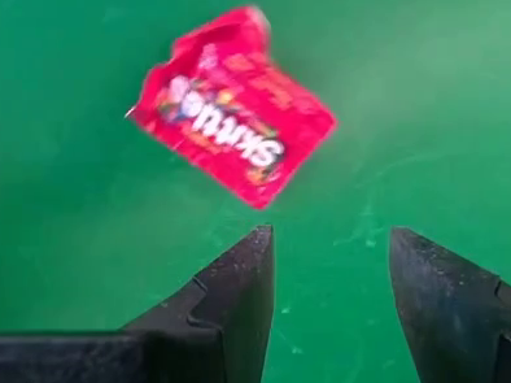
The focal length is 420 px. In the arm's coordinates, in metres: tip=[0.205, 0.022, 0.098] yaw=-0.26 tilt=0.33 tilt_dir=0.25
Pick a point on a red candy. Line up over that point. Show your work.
Red candy: at (230, 107)
Spot straight below the gripper: (260, 175)
Gap right in the picture ≈ -0.014 m
Gap up in the picture ≈ 0.033 m
Picture right, in the arm's axes = (cos(yaw), sin(yaw)) = (cos(-0.26), sin(-0.26)) = (0.966, -0.257)
Picture up, in the arm's axes = (-sin(yaw), cos(yaw)) = (0.257, 0.966)
Move = gap right × picture right + gap up × picture up = -0.014 × (0.966, -0.257) + 0.033 × (0.257, 0.966) = (-0.005, 0.035) m
Goal = tip + move = (0.205, 0.022) + (-0.005, 0.035) = (0.200, 0.057) m
Distance to move = √((-0.005)² + 0.035²) = 0.035 m
Lined up before moving (within 0.02 m)? 0.035 ≥ 0.02, so no
